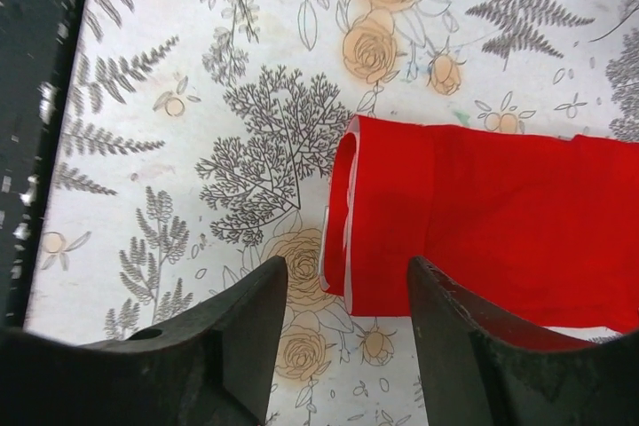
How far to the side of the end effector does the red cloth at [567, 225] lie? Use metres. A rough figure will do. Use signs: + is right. 0.11
